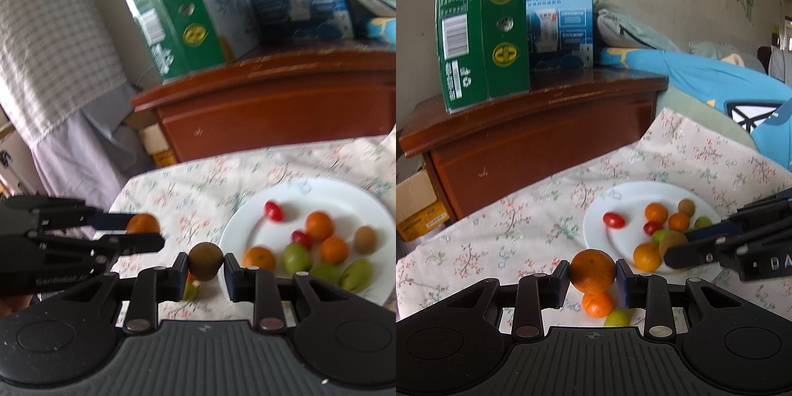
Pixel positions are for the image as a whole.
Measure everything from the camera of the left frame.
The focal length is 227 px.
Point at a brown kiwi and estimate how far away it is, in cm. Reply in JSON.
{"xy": [206, 264], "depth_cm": 13.7}
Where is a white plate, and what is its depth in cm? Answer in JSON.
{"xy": [342, 194], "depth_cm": 24.5}
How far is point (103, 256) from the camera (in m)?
0.134
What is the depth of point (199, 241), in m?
0.293
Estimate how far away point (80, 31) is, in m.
0.403
